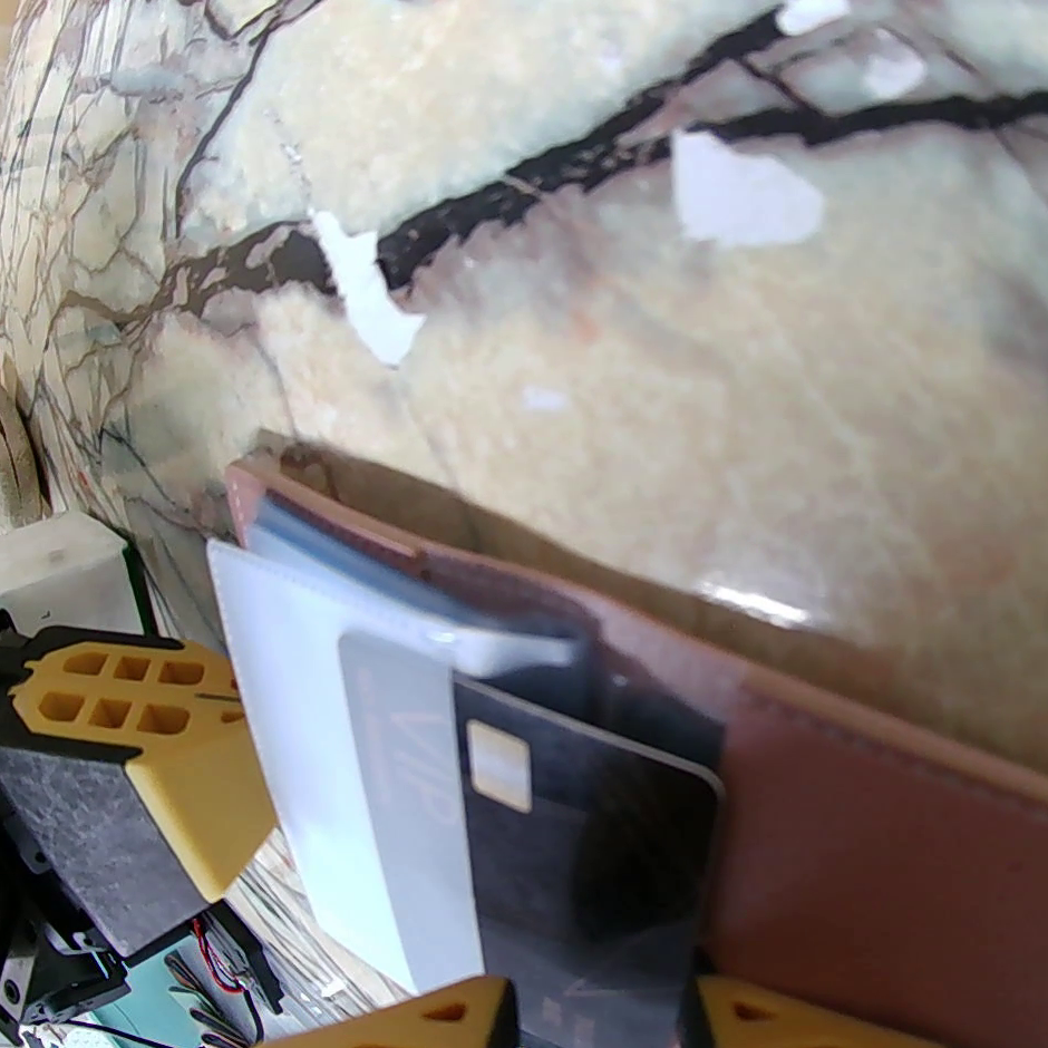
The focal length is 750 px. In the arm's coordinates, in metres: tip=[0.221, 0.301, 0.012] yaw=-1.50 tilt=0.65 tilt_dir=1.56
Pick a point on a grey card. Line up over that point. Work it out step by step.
Grey card: pixel (403, 780)
Going straight down, the gripper lands at: (623, 948)
Gap right in the picture ≈ -0.035 m
Gap up in the picture ≈ 0.016 m
Picture right, in the arm's axes = (cos(yaw), sin(yaw)) = (cos(-1.50), sin(-1.50)) = (0.071, -0.997)
Picture up, in the arm's axes = (-sin(yaw), cos(yaw)) = (0.997, 0.071)
Move = gap right · picture right + gap up · picture up = -0.035 · (0.071, -0.997) + 0.016 · (0.997, 0.071) = (0.013, 0.036) m
New position = tip + move = (0.221, 0.301) + (0.013, 0.036) = (0.234, 0.337) m
Length of the move = √(0.013² + 0.036²) = 0.038 m
Lined up before the move (within 0.02 m)? 0.038 ≥ 0.02, so no
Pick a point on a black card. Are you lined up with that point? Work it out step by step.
Black card: pixel (598, 825)
Going straight down, the gripper lands at: (623, 948)
Gap right in the picture ≈ -0.003 m
Gap up in the picture ≈ 0.022 m
Picture right, in the arm's axes = (cos(yaw), sin(yaw)) = (cos(-1.50), sin(-1.50)) = (0.071, -0.997)
Picture up, in the arm's axes = (-sin(yaw), cos(yaw)) = (0.997, 0.071)
Move = gap right · picture right + gap up · picture up = -0.003 · (0.071, -0.997) + 0.022 · (0.997, 0.071) = (0.022, 0.005) m
New position = tip + move = (0.221, 0.301) + (0.022, 0.005) = (0.243, 0.306) m
Length of the move = √(0.022² + 0.005²) = 0.023 m
Lined up (within 0.02 m)? 0.023 ≥ 0.02, so no
